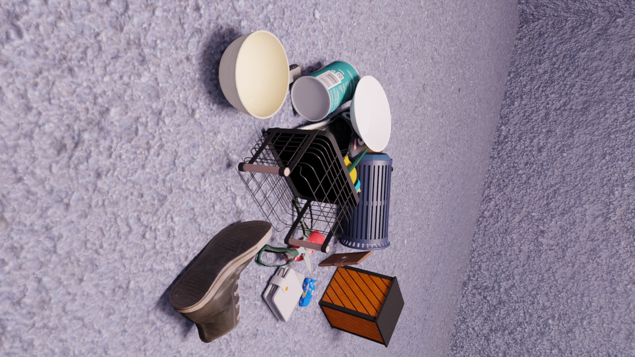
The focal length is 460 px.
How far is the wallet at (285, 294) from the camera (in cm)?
105.0
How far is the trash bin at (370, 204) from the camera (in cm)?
123.9
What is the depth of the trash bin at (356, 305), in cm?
126.4
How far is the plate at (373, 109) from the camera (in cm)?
105.2
